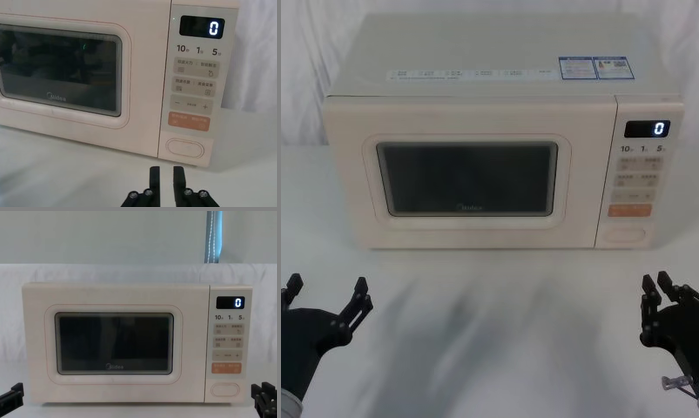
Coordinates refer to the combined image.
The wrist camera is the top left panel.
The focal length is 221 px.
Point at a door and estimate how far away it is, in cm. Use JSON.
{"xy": [55, 68], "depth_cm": 34.3}
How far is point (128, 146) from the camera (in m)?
0.36
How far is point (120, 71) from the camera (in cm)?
31.9
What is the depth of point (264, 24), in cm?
58.0
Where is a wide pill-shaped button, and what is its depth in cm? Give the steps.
Location: (185, 147)
Edges: (165, 144), (204, 150)
Span in the image = sqrt((204 - 165)**2 + (150 - 144)**2) = 39 px
Actual span ~ 5.8 cm
Distance from the camera = focal length * actual span / span in the image = 221 * 5.8 / 39 = 32.9 cm
